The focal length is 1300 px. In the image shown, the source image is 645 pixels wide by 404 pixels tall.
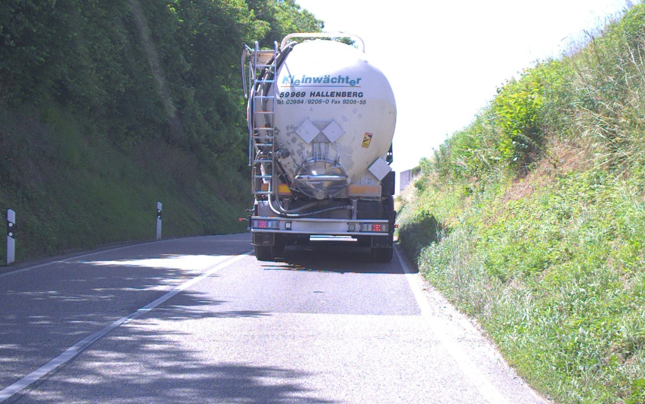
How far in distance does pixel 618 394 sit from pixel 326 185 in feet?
42.8

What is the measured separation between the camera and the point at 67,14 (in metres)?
31.1

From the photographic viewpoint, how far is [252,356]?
35.1ft

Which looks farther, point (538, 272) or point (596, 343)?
point (538, 272)

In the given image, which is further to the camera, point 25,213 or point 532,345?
point 25,213

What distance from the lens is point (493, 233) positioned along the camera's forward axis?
17.2 m

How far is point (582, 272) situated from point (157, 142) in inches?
1574

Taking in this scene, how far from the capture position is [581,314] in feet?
33.7

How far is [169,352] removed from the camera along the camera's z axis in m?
10.8

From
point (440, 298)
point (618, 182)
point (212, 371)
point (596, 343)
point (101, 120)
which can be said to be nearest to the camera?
point (596, 343)

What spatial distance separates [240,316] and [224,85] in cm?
4463

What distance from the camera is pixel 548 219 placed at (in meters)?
15.3

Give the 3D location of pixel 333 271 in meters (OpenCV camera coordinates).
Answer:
(0.18, 1.11, 20.96)

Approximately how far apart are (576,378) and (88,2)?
86.3 feet

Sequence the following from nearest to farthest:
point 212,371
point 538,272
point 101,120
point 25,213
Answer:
point 212,371 → point 538,272 → point 25,213 → point 101,120

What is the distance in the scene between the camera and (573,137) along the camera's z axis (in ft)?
54.2

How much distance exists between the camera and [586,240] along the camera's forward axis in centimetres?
1212

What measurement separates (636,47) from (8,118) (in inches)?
604

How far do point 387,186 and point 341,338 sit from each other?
32.2 feet

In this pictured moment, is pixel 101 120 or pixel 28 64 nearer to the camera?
pixel 28 64

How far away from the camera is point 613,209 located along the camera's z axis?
12.5 meters

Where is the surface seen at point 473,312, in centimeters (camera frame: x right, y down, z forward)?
(156, 113, 1349)

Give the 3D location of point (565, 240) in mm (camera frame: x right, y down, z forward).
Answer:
(2386, 378, 12773)
